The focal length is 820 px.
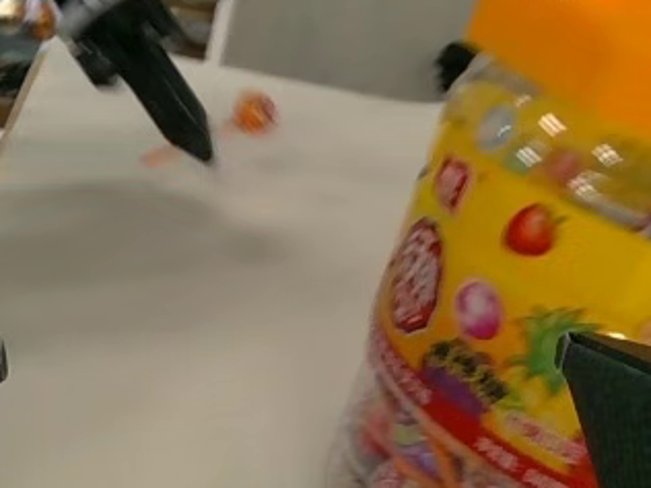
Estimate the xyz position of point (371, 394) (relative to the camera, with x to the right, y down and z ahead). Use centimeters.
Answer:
(1.6, 5.3, 28.8)

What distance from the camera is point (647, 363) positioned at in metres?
0.088

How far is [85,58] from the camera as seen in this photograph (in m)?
0.466

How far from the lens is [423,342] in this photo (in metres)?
0.249

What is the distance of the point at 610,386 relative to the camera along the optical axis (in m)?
0.095

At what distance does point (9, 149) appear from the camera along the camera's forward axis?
1.697ft

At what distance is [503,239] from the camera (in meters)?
0.222

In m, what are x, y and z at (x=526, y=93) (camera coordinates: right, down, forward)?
(0.051, -0.038, 0.217)

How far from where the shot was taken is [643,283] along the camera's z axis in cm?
20.3

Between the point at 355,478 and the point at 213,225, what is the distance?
9.10 inches

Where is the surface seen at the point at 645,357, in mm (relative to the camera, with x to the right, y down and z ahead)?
(34, 12, 90)

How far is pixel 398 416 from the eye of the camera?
266mm

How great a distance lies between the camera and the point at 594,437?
99mm
